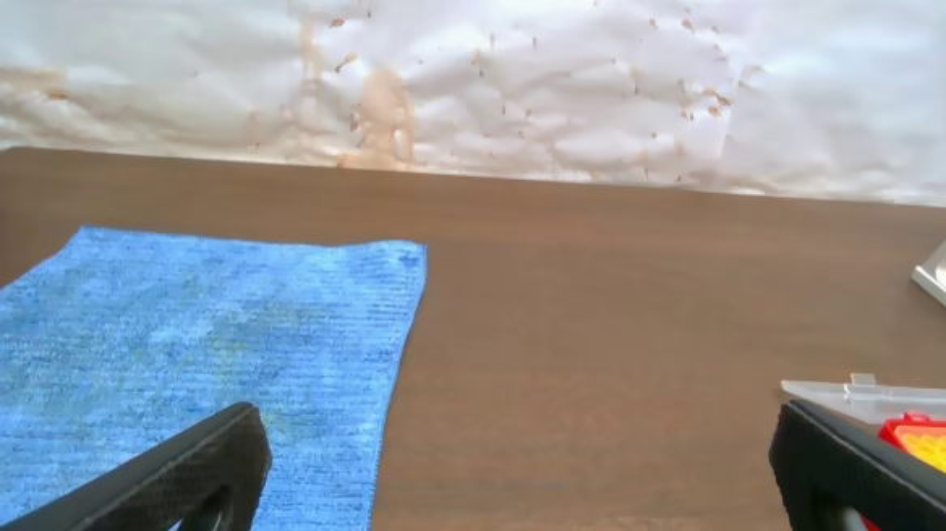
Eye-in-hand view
the cloth seen at <196, 360> distance (gripper tips): 309 millimetres
